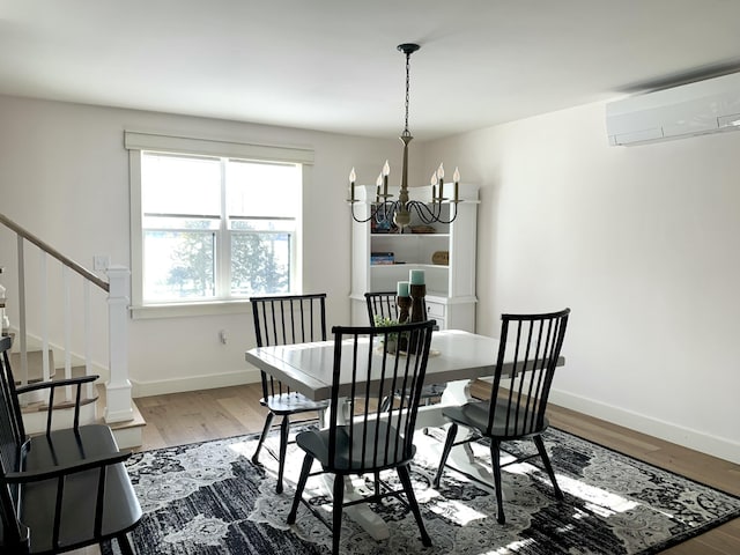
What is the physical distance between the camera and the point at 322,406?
3.03 metres

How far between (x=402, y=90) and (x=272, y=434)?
8.17ft

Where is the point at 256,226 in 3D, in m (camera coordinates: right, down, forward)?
(-1.04, -0.47, 5.28)

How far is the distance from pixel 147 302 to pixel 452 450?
2878mm

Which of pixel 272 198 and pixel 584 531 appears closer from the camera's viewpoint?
pixel 584 531

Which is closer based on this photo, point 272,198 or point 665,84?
point 665,84

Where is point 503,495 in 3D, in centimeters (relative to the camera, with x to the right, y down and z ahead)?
(68, 111, 294)

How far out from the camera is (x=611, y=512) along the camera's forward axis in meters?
2.81

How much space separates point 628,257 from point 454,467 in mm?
1983

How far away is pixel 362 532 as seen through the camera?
2615mm

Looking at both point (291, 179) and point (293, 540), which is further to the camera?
point (291, 179)

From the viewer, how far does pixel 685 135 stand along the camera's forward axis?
360 centimetres

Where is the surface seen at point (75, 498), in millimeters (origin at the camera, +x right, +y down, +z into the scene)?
(-969, 729, 1908)

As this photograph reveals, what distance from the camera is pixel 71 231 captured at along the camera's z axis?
448cm

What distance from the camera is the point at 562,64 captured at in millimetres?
3354

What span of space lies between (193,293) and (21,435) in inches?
107

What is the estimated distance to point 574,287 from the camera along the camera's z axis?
449 centimetres

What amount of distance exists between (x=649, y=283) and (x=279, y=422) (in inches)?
108

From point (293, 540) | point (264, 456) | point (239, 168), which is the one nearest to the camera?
point (293, 540)

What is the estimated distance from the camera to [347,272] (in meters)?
5.73

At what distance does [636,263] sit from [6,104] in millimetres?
4657

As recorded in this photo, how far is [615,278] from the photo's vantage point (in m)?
4.18

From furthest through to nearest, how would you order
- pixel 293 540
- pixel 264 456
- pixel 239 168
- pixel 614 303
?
1. pixel 239 168
2. pixel 614 303
3. pixel 264 456
4. pixel 293 540
